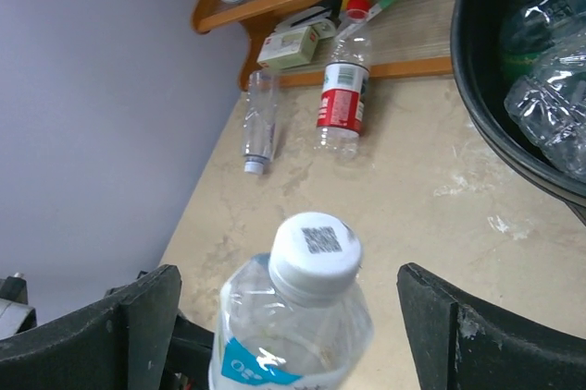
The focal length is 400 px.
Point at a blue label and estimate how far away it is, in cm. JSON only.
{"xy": [251, 370], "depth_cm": 14.5}
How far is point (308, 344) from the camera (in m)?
0.140
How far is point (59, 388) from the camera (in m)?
0.073
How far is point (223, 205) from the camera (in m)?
0.785
